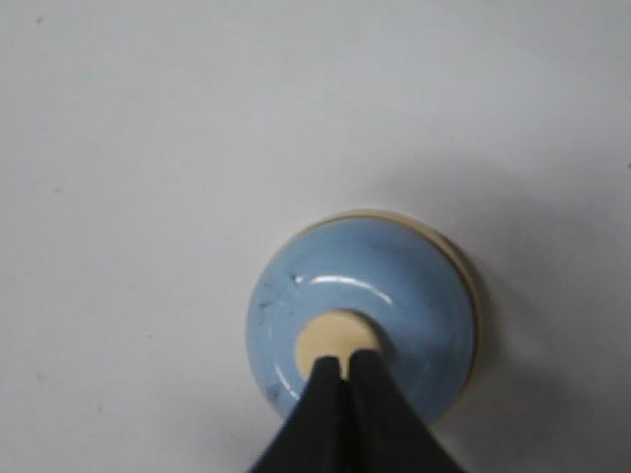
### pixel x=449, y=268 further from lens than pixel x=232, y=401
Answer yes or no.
No.

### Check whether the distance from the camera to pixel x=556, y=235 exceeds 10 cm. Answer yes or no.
Yes.

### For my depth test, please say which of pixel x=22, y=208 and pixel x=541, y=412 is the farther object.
Pixel x=22, y=208.

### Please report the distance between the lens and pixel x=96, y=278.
20.0 cm.

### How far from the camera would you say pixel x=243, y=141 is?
18.9 cm.

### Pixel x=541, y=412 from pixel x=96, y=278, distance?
13.7 cm.

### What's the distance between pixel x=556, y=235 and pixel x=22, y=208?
16.0 cm.

